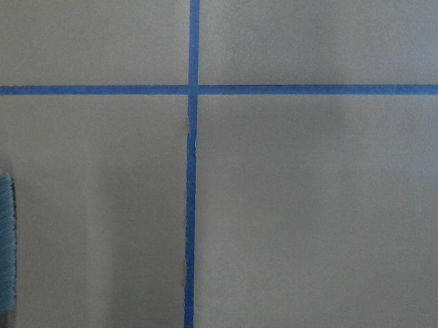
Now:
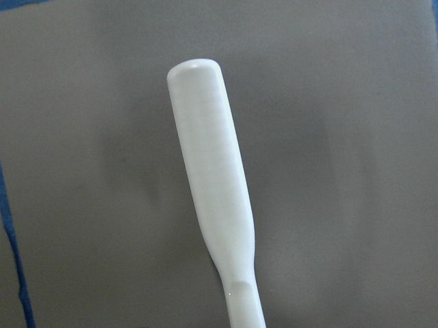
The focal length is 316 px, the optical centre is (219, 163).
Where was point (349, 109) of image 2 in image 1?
[109, 229]
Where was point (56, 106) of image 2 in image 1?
out of view
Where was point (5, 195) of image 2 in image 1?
out of view
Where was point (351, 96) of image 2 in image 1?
[112, 219]
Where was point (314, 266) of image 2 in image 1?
out of view
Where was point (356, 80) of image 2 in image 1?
[118, 207]
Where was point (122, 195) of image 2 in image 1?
out of view
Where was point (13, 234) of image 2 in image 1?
out of view
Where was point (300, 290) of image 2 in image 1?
out of view
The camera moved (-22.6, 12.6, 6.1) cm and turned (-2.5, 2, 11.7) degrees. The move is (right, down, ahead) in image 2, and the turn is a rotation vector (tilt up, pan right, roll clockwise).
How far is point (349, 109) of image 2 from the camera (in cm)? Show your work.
In image 1: (109, 229)
Lens distortion: small
With the camera's turn undone = (109, 229) rotated by (2.5, -2, -11.7) degrees = (112, 238)
Shift in x = 112 − 349 = -237 px
Pixels from centre = 112 − 219 = -107 px
Depth = (focal length × move right − pixels from centre × move ahead) / shift = (316 × (-22.6) − (-107) × 6.1) / (-237) = (-7141.6 − (-652.7)) / (-237) = -6488.9 / (-237) = 27.4 cm
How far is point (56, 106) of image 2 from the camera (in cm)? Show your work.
In image 1: out of view, so can't triangulate
Estimated depth ≈ 28.1 cm
